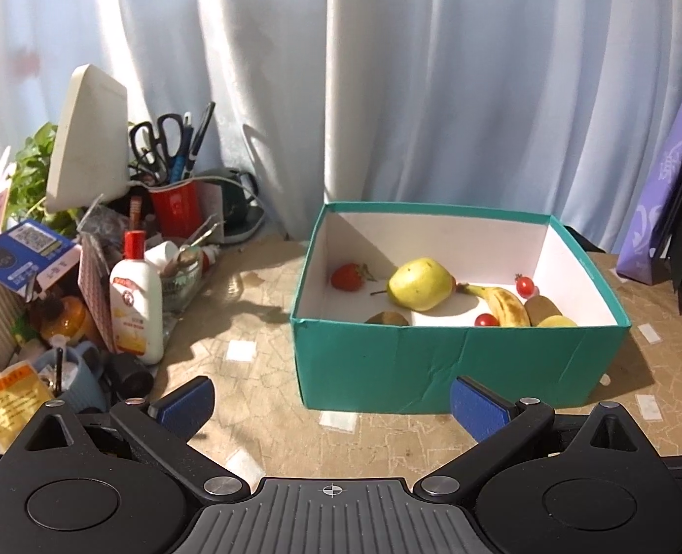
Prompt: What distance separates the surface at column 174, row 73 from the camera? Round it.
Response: 20 in

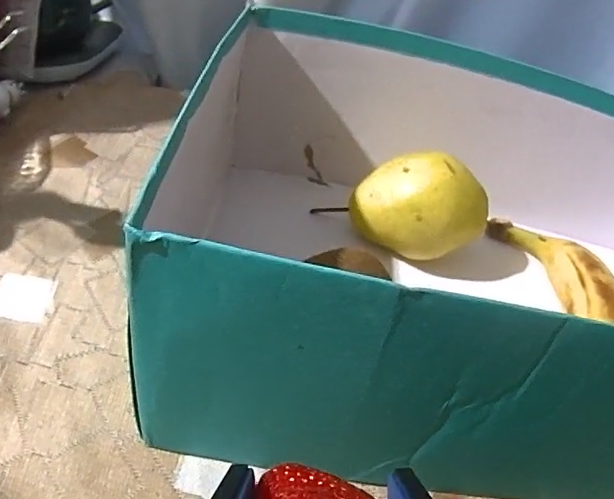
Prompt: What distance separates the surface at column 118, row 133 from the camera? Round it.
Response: 16 in

